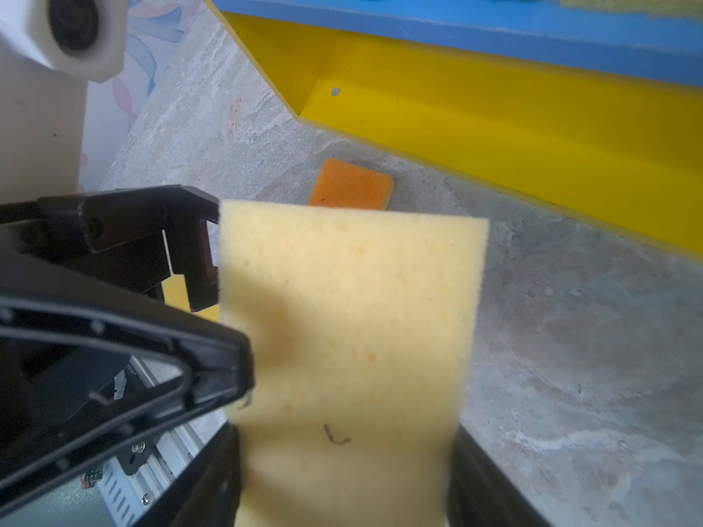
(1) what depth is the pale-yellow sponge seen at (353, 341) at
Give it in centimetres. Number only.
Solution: 7.7
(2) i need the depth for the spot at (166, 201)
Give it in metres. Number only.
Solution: 0.151
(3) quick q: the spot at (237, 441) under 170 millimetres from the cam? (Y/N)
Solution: Y.
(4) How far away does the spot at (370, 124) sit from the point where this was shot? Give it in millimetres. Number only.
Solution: 294
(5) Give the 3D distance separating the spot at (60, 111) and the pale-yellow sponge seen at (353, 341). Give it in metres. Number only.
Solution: 0.131
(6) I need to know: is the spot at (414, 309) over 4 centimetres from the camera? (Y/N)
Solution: Y.
